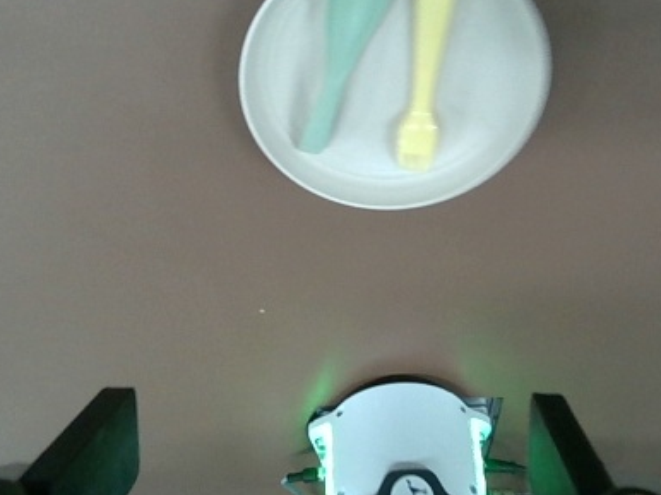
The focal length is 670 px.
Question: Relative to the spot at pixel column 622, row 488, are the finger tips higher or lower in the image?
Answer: higher

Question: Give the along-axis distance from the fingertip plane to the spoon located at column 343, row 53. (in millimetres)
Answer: 283

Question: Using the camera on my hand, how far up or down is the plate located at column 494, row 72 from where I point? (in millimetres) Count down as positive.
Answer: -110

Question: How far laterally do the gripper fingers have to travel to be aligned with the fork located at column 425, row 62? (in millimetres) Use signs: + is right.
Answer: 42

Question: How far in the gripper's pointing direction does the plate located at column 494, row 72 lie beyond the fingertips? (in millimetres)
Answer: 303

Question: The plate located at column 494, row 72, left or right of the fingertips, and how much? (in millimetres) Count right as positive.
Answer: 90

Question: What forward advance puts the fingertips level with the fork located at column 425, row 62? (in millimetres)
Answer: 291

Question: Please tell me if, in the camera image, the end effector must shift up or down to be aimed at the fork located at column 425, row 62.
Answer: up

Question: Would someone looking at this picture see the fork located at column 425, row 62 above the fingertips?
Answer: yes

